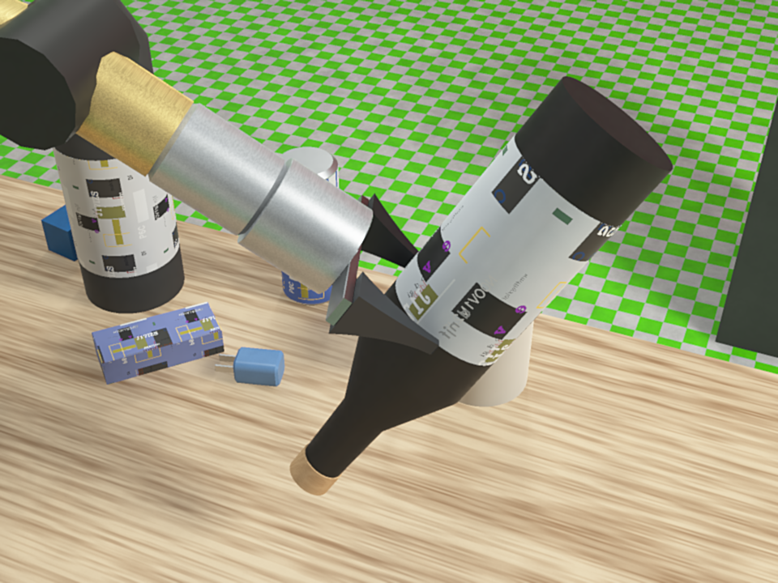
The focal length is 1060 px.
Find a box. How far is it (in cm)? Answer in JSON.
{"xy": [157, 342], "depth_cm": 85.0}
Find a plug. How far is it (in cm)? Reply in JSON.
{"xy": [254, 366], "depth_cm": 83.3}
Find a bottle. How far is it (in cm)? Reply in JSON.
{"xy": [493, 267], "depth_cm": 56.4}
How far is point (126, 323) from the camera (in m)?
0.87
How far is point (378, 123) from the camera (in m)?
2.83
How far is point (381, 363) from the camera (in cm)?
60.5
